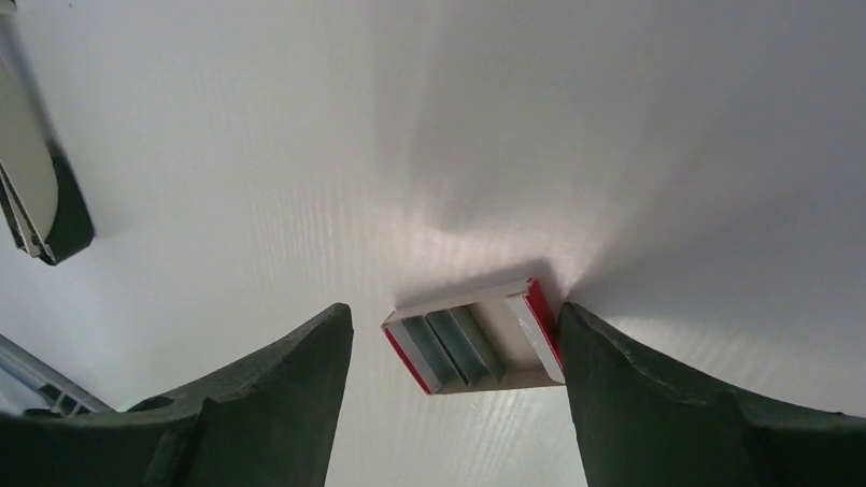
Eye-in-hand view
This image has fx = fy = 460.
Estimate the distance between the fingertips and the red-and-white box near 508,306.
0.019 m.
